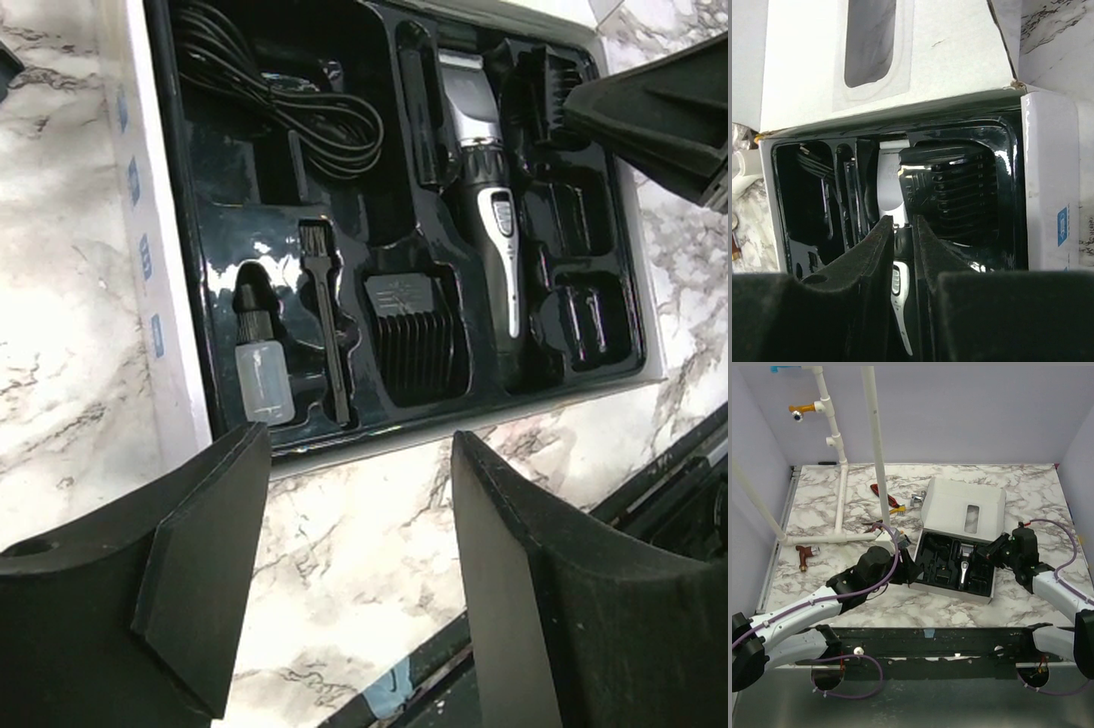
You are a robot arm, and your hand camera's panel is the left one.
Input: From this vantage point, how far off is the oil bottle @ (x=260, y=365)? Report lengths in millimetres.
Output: 211
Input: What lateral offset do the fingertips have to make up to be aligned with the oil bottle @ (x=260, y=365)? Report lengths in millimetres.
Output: left 36
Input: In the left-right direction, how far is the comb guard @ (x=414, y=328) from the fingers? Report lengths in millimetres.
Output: right 22
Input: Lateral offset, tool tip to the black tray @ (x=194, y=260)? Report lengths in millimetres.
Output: left 57
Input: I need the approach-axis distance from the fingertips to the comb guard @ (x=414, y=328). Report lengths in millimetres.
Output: 100
